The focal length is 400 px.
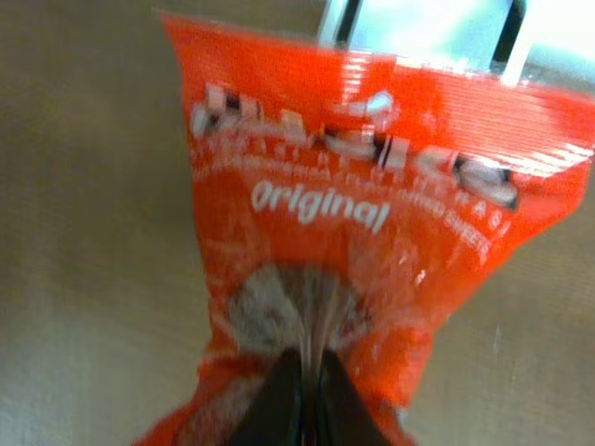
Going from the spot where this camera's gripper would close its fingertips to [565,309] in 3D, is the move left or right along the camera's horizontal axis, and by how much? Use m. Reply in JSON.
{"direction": "right", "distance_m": 0.152}

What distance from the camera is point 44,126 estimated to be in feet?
0.851

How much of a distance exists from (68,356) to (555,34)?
1.163 ft

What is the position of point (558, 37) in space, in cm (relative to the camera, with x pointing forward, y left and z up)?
(25.1, -16.7, 11.9)

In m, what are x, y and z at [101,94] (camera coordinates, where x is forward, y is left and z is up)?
(0.263, 0.128, 0.083)

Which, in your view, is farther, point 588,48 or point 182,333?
point 588,48

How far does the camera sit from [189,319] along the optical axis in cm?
23.2

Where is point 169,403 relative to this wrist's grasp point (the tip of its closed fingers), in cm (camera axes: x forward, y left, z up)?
(12.8, 7.3, -6.5)

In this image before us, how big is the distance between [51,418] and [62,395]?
0.041ft

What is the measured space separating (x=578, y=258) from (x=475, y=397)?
4.02 inches

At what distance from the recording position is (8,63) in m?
0.269

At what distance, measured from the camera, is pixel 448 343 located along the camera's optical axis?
0.737 feet

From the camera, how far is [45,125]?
0.260 meters

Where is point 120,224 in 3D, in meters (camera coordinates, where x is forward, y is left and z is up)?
(0.245, 0.107, -0.001)

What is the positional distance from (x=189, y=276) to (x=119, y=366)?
6.2 cm

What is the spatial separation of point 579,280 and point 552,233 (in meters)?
0.031

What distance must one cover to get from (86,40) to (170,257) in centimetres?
16.1

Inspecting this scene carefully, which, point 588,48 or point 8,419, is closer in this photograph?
point 8,419

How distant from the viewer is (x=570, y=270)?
0.230 metres

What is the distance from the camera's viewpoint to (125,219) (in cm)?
24.5

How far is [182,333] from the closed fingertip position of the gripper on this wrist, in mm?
154

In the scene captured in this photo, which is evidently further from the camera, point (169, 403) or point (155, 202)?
point (155, 202)

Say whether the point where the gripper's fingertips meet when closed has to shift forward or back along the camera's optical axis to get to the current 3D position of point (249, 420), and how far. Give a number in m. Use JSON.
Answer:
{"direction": "back", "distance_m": 0.033}

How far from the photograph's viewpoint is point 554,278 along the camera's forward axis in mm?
230

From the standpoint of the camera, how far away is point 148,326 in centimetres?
23.2
